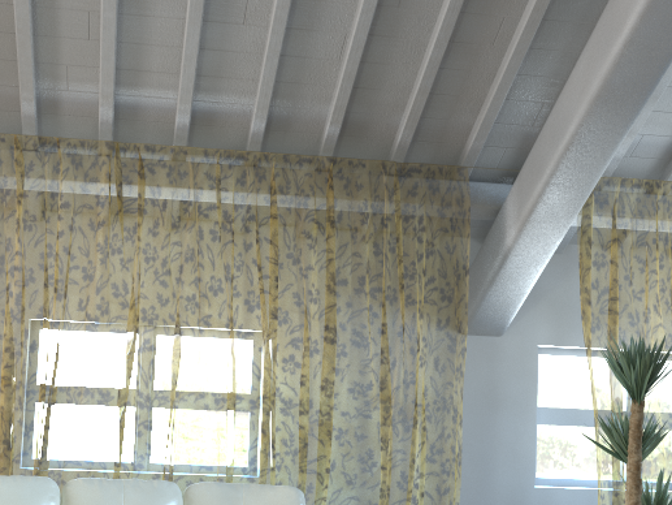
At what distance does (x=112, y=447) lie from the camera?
39.1 feet

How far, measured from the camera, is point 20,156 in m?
17.5

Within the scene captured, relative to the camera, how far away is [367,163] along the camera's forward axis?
12631mm

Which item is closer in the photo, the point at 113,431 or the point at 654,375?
the point at 654,375

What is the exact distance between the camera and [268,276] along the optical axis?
40.5ft

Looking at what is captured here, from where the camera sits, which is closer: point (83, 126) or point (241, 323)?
point (83, 126)

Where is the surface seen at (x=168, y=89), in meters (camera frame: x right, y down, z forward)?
(-0.92, -0.90, 6.34)

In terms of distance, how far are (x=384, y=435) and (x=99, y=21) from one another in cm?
1106

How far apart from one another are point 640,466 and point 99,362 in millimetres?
7531

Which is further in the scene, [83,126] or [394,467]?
[394,467]

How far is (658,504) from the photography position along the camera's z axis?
5747mm

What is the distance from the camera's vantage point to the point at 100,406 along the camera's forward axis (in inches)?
471

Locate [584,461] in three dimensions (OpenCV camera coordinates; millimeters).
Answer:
(1663, 1403, 7804)

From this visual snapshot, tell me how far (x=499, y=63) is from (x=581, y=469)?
298 cm

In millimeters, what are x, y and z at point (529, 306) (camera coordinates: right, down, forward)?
(1276, 359, 7707)

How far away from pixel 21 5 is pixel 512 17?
8.16 feet

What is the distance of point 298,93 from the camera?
6.42 m

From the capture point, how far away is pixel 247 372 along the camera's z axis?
1218 cm

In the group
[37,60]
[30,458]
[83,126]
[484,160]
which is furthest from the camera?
[30,458]

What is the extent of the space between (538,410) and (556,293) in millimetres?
792

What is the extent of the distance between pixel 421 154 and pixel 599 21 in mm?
1565

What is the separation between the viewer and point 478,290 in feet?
23.7

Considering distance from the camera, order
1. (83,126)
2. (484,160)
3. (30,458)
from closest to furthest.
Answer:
(83,126)
(484,160)
(30,458)
